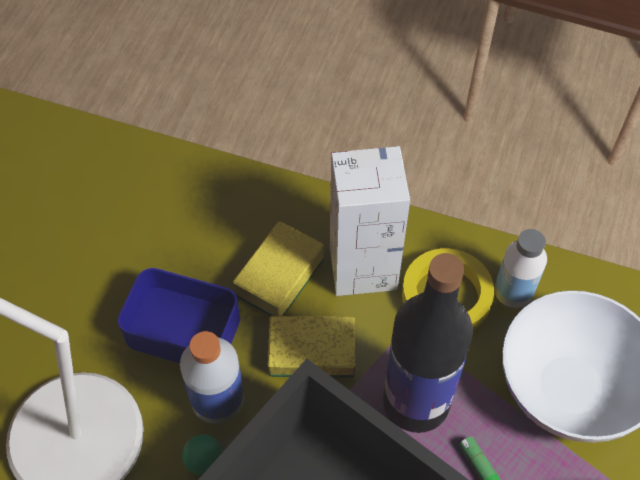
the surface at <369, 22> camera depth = 2.67 meters
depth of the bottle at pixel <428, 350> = 0.89 meters
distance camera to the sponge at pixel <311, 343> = 1.08 meters
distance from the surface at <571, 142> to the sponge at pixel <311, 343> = 1.56 meters
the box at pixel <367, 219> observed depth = 1.01 meters
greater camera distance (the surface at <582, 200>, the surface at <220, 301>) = The surface at <582, 200>
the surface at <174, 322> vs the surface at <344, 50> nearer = The surface at <174, 322>
